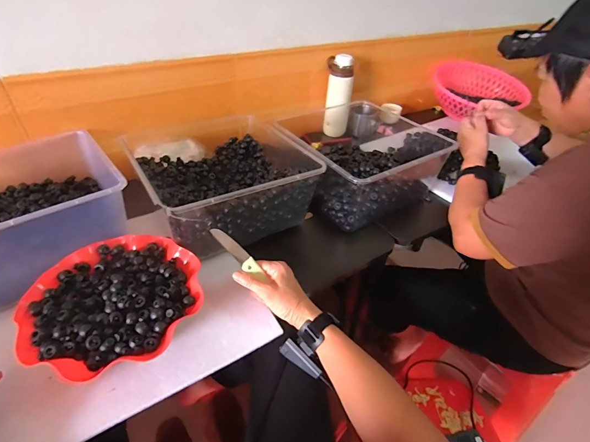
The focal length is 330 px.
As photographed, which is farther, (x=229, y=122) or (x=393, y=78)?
(x=393, y=78)

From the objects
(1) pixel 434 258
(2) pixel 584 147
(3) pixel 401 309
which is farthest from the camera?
(1) pixel 434 258

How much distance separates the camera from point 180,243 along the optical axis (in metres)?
0.532

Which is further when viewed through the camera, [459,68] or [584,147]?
[459,68]

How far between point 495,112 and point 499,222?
38.1 cm

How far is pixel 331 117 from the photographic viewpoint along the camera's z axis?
950mm

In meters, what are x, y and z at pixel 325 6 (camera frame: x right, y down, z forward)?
(0.100, -0.716, 1.082)

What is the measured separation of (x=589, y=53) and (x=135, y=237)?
78.6 cm

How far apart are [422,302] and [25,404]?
883 mm

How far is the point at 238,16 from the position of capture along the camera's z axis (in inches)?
39.04

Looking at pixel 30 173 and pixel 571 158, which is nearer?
pixel 571 158

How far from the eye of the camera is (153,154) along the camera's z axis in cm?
69.8

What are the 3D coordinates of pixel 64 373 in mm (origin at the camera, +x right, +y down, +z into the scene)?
(-258, 170, 367)

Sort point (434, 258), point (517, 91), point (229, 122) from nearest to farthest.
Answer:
1. point (229, 122)
2. point (517, 91)
3. point (434, 258)

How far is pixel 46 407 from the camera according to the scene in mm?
397

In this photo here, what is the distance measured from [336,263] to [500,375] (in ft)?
3.088

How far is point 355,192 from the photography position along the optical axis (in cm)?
69.9

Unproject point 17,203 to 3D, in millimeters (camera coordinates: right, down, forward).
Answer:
(-490, -31, 573)

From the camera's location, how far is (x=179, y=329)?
0.484 m

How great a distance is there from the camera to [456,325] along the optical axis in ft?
2.785

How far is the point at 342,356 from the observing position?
0.440 m

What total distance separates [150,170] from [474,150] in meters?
0.712

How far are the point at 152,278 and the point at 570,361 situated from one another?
82.9 cm
